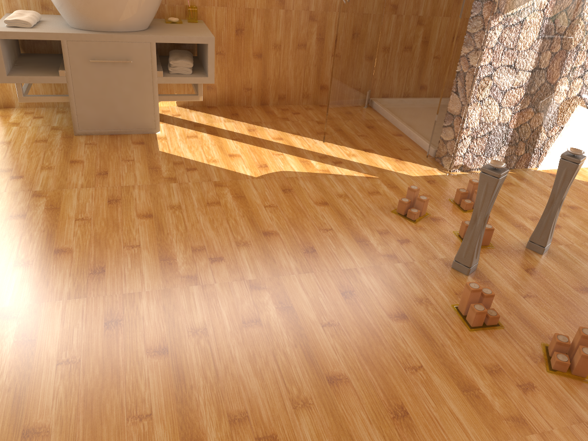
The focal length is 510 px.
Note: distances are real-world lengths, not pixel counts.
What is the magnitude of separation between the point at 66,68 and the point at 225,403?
214 centimetres

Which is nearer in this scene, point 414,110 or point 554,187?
point 554,187

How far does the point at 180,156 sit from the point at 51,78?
2.63ft

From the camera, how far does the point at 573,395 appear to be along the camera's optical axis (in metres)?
1.57

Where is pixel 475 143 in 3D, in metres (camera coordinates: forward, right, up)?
(2.85, 1.02, 0.43)

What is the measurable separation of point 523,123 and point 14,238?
2.63 m

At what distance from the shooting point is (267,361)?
1.58 metres

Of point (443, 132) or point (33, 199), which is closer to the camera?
point (33, 199)

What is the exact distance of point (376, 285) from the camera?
1968 mm

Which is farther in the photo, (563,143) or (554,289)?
(563,143)

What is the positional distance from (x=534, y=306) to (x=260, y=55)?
244cm

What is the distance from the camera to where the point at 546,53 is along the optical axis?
2679 mm

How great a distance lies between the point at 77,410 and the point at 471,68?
236 centimetres

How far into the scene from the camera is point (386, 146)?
3.22m

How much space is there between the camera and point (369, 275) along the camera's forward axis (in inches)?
79.5

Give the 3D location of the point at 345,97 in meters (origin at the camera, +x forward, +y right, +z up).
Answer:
(3.28, 0.33, 0.79)

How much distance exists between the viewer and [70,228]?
2.12m

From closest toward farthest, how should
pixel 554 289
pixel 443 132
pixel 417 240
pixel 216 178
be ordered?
pixel 554 289 → pixel 417 240 → pixel 216 178 → pixel 443 132

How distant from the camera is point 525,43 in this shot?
8.57 feet

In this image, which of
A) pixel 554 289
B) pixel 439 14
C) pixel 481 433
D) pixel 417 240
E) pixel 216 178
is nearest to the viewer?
pixel 481 433

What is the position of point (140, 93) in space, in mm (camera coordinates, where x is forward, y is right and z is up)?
(2930, -881, 732)

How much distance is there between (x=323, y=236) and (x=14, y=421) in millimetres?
1332

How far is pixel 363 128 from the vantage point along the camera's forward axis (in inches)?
137
